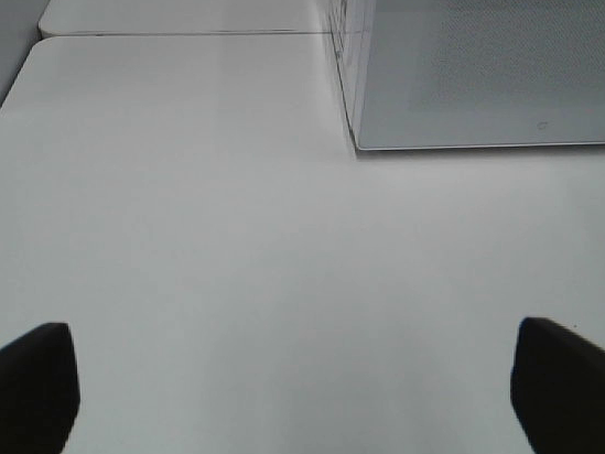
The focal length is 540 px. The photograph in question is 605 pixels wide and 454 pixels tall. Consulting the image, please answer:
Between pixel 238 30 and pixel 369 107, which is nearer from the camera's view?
pixel 369 107

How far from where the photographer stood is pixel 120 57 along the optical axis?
636mm

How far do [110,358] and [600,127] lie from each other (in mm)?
475

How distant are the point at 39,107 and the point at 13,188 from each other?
12.4cm

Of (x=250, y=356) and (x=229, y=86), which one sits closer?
(x=250, y=356)

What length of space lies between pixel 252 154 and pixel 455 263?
216mm

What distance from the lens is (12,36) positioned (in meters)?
0.61

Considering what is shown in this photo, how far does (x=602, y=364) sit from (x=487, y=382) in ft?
0.97

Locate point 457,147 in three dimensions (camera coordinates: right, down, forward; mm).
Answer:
(149, -77, 524)

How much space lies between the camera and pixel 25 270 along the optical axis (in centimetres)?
42.9

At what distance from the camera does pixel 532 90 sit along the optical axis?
483mm

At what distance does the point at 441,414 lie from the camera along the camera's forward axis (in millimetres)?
358

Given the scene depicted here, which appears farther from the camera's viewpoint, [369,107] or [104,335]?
[369,107]

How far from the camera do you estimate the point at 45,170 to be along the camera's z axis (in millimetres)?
508

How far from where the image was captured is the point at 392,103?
0.47m

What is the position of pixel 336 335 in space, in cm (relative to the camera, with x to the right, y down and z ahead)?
(2.5, 7.8, 39.5)

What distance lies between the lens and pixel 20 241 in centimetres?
44.9

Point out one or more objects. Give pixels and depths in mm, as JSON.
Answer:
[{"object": "bare white table", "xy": [223, 230], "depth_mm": 461}]
